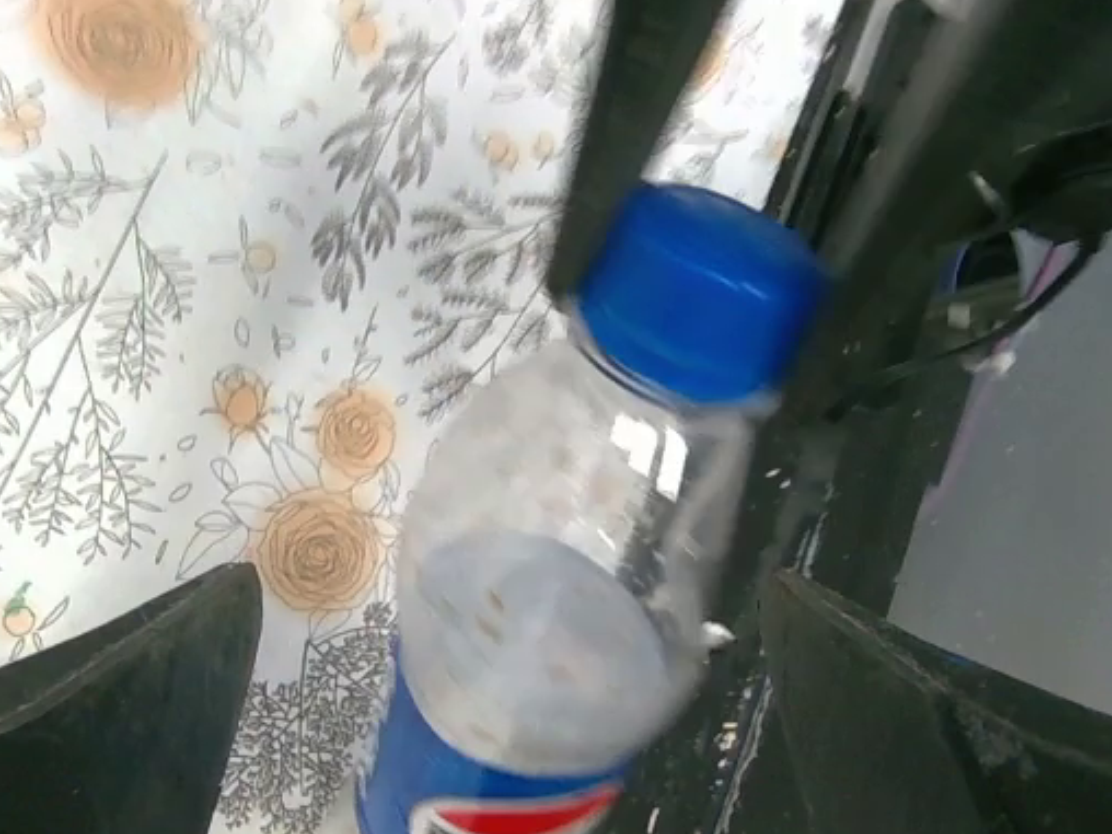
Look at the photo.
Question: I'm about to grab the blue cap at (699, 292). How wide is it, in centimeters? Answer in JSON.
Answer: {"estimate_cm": 2.8}

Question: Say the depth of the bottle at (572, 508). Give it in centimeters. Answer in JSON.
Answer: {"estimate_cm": 13.1}

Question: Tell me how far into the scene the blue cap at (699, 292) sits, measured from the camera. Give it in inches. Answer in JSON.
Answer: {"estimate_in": 4.1}

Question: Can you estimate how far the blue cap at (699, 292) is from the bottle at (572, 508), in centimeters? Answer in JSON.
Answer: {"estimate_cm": 4.0}

